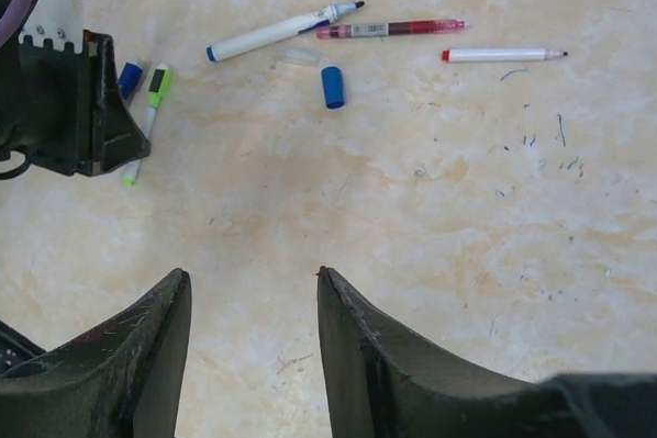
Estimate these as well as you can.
In the photo, the white pen @ (285, 30) is found to the right of the gripper.
